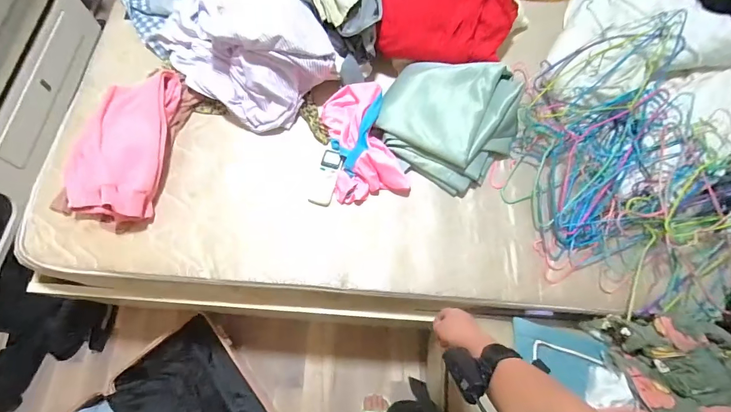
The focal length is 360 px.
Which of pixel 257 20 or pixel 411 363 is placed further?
pixel 411 363

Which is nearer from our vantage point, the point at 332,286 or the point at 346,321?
the point at 332,286

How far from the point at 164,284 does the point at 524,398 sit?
2.752 feet

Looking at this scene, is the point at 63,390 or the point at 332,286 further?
the point at 63,390

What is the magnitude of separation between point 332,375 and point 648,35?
1348mm

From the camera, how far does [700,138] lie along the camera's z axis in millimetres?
961

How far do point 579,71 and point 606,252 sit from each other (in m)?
0.472

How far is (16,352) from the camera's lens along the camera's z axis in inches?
44.88

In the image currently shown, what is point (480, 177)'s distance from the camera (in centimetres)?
95.6

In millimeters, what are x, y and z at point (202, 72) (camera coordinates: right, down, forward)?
(-458, -372, 976)

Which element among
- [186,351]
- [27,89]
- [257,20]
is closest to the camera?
[257,20]

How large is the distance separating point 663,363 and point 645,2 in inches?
35.76

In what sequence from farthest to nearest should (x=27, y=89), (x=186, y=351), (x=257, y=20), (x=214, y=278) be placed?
(x=27, y=89), (x=186, y=351), (x=257, y=20), (x=214, y=278)

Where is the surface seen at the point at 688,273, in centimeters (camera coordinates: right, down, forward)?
(76.3, 16.0, 90.5)

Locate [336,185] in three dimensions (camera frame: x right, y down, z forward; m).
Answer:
(-0.077, -0.052, 0.925)

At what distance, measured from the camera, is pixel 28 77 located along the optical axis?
131.8 cm

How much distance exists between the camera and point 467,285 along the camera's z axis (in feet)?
2.898

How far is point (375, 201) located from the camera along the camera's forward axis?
36.34 inches

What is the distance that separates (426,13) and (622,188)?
676 millimetres

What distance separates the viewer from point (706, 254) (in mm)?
915

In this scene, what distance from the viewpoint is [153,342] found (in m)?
1.119

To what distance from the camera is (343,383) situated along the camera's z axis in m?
1.217

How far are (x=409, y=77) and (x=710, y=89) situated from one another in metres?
0.862
